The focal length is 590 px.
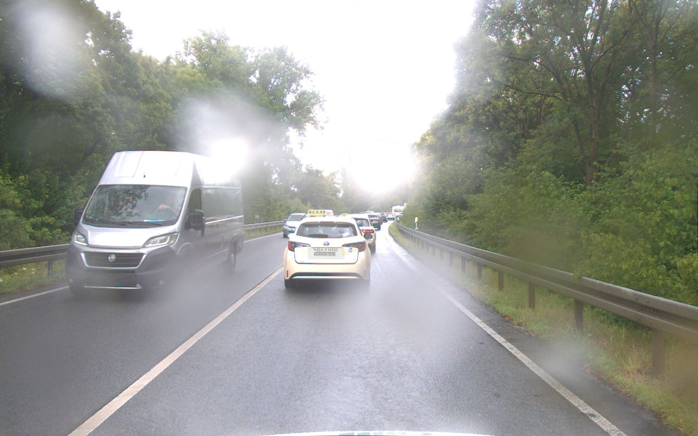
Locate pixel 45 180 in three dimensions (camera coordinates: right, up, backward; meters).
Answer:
(-10.87, 1.16, -20.65)

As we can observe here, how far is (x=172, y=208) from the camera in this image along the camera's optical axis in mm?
12164

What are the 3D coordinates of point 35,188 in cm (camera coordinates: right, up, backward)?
(-1022, 80, -1880)

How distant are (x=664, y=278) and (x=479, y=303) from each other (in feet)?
13.8

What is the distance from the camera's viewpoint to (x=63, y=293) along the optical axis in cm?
1092

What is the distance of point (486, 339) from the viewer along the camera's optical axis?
723 cm

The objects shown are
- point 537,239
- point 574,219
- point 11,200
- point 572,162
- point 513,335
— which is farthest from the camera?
point 572,162

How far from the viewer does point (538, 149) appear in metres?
21.9

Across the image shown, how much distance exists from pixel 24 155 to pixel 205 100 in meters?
19.7

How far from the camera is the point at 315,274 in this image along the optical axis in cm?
1111

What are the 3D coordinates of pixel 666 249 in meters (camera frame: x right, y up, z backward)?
(4.08, -0.44, -7.68)

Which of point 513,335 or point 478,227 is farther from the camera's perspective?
point 478,227

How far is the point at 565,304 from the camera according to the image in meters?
9.36

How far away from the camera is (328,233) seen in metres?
12.0

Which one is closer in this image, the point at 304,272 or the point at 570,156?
the point at 304,272

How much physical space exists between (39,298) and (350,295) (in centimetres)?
553

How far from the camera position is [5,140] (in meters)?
17.8

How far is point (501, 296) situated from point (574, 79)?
15.1m

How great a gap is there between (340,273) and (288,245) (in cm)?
134

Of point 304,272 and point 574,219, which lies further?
point 574,219

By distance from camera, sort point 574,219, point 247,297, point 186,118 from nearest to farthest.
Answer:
point 247,297, point 574,219, point 186,118

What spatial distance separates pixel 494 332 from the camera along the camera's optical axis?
7643mm

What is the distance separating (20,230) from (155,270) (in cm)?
836
